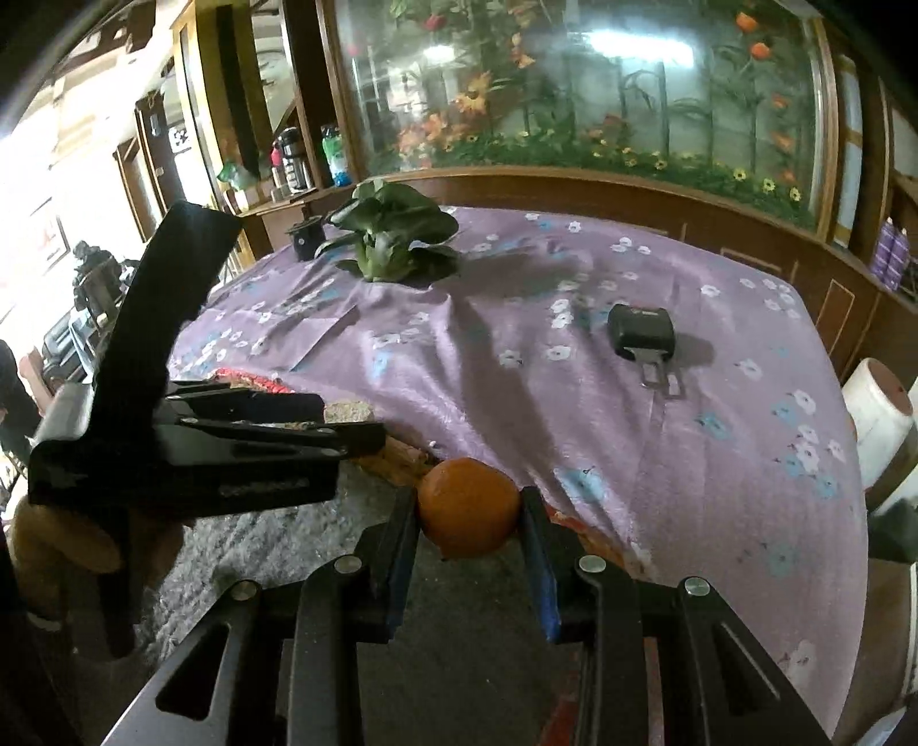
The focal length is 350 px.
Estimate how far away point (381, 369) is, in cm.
25.2
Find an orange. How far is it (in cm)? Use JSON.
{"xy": [466, 501], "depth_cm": 10.2}
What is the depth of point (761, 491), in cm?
14.9
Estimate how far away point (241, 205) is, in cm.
151.0
